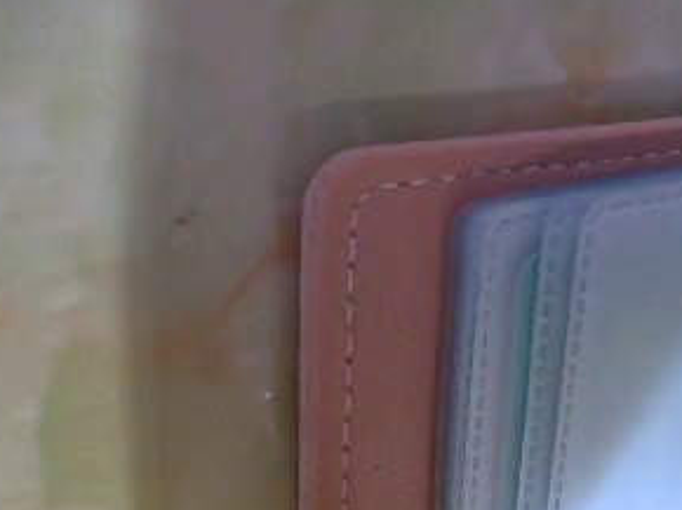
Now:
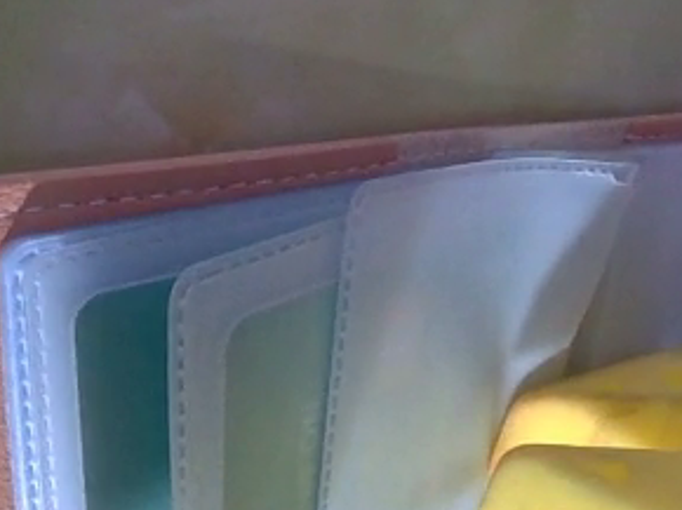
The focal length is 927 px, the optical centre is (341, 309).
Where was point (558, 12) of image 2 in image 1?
out of view
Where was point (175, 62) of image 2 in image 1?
[575, 3]
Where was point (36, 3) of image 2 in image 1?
out of view
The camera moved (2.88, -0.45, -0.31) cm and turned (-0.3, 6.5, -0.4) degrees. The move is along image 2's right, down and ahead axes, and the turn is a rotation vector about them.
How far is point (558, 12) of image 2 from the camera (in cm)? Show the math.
Match in image 1: out of view, so can't triangulate
Depth: about 12.1 cm
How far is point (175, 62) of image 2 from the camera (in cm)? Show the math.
Match in image 1: (575, 3)
Lens distortion: small
Corrected for the turn = (575, 3) rotated by (0.3, -6.5, 0.4) degrees = (468, 6)
Disparity in x = 468 - 175 = 293 px
Pixels from centre = 468 - 341 = 127 px
Depth = (focal length * move right - pixels from centre * move ahead) / disparity = (927 * 2.88 - 127 * (-0.31)) / 293 = (2669.76 - (-39.37)) / 293 = 2709.13 / 293 = 9.2 cm
